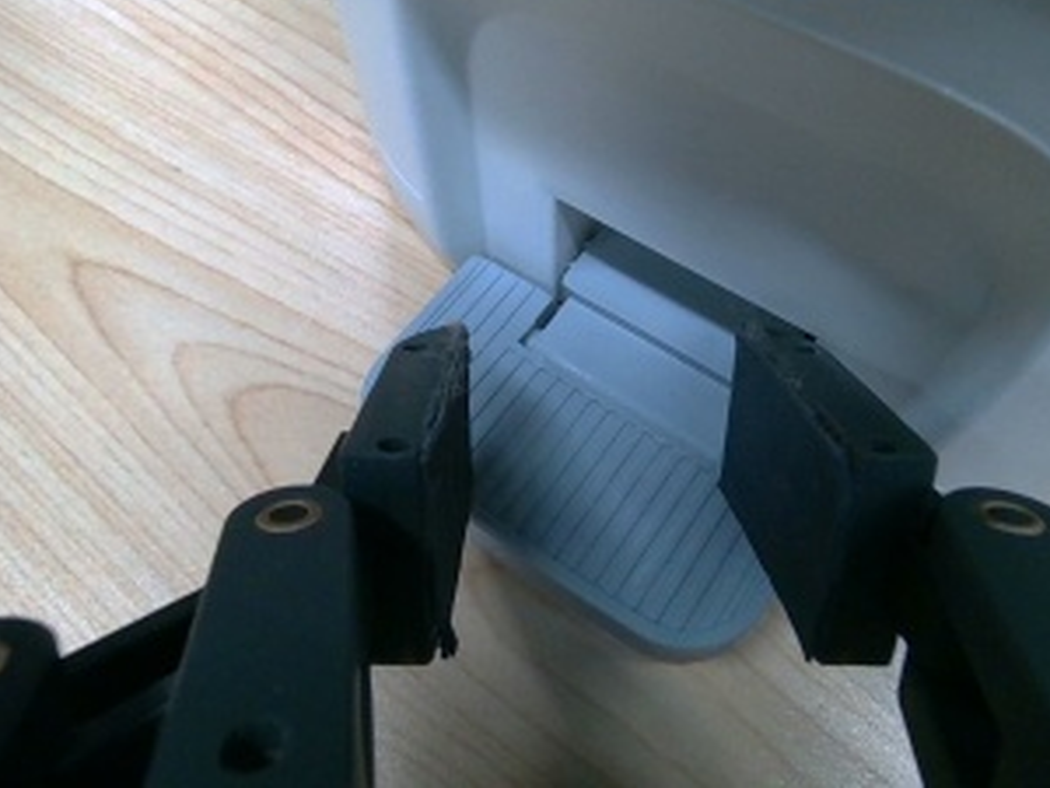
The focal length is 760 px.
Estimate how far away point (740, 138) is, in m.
0.073
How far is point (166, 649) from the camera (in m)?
0.065
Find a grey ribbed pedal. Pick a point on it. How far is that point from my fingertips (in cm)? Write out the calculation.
Where the fingertips would meet: pixel (598, 411), depth: about 11.2 cm
Grey ribbed pedal: pixel (603, 506), depth: about 9.7 cm
Ahead = object depth - fingertip depth = 9.7 - 11.2 = -1.5 cm
Right of the fingertips: about 0.0 cm
Down from the fingertips: about 1.1 cm
Total distance = sqrt(ahead^2 + right^2 + down^2) = sqrt((-1.5)^2 + 0.0^2 + 1.1^2) = 1.9 cm
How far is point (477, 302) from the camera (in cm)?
11.0
